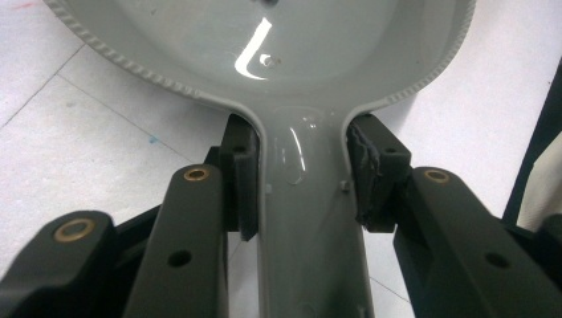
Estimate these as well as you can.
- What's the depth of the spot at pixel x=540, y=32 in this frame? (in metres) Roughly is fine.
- Maybe 0.17 m.
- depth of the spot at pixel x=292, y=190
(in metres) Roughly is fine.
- It's roughly 0.09 m from the lens.
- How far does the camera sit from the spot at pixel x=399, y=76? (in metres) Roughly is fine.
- 0.11 m.
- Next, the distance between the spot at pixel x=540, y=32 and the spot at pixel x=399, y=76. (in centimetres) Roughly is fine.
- 13 cm or so.
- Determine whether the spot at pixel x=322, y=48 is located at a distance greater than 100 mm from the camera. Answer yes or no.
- Yes
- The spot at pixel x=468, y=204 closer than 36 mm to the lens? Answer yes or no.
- No
